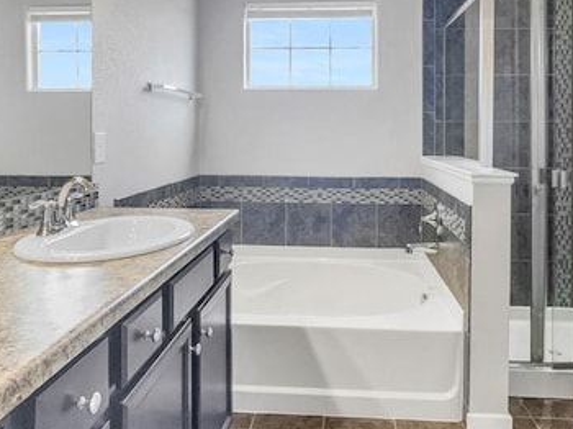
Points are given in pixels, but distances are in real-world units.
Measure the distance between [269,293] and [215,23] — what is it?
1.80 metres

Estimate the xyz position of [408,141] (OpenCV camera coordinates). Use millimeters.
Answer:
(815, -490, 3076)

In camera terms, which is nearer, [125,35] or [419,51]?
[125,35]

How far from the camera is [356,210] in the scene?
10.3ft

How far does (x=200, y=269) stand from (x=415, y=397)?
1.21 meters

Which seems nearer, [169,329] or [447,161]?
[169,329]

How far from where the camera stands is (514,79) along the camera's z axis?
2330 millimetres

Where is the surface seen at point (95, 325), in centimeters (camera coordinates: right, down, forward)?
(-31, 18, 84)

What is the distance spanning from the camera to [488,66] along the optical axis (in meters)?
2.37

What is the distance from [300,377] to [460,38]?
2066 millimetres

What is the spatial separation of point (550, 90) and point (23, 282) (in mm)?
2391

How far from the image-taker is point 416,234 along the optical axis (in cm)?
309

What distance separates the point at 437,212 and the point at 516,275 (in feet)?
1.70

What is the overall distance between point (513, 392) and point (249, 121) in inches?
86.1

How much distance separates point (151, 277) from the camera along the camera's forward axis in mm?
1056

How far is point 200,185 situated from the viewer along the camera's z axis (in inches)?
129

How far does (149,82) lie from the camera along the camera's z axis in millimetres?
2420

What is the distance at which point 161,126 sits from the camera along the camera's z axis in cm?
261

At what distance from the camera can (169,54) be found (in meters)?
2.67

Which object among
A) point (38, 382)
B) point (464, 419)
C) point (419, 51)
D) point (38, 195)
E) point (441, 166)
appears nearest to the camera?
point (38, 382)

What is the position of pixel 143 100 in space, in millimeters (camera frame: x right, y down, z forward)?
(-693, -568, 2382)

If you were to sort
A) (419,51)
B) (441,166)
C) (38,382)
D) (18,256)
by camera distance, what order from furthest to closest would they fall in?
(419,51) → (441,166) → (18,256) → (38,382)

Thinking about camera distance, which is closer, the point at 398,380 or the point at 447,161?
the point at 398,380
